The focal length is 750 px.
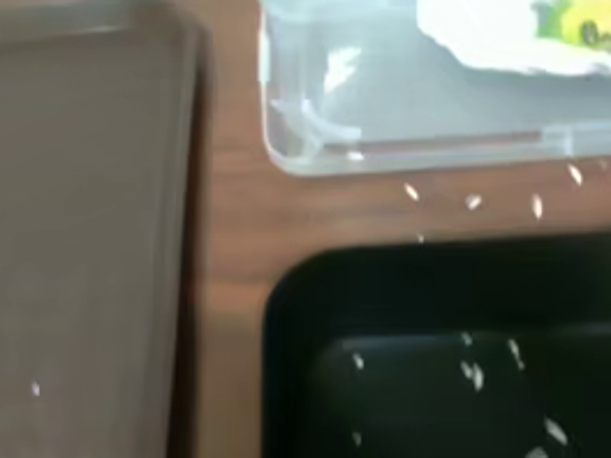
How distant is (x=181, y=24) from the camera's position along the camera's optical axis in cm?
36.5

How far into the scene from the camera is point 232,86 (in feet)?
1.133

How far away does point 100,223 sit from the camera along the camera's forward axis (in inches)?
11.70

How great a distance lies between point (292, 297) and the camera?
22.9cm

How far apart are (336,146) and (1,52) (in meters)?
0.188

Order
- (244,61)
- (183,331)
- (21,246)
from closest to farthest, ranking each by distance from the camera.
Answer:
(183,331) < (21,246) < (244,61)

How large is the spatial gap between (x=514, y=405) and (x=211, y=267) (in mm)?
118

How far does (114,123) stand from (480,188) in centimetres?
16.1

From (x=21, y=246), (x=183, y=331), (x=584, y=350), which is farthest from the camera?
(x=21, y=246)

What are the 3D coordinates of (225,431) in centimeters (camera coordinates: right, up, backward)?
(-2.6, -6.5, -23.9)

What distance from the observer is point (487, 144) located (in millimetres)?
301

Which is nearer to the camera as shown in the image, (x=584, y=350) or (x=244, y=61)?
(x=584, y=350)

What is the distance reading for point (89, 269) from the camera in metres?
0.283

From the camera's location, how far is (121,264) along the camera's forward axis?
284 millimetres

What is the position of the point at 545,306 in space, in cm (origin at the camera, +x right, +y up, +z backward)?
(7.7, -2.5, -24.6)

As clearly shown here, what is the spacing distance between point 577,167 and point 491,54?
5.7 centimetres

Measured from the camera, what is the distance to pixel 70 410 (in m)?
0.246

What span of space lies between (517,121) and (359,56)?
0.074 meters

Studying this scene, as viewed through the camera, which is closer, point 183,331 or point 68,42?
point 183,331

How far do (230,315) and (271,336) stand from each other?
0.053 m

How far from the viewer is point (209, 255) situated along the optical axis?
0.286 metres

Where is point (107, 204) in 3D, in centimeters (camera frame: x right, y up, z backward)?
(-8.1, 1.0, -30.3)

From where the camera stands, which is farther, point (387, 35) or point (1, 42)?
point (1, 42)
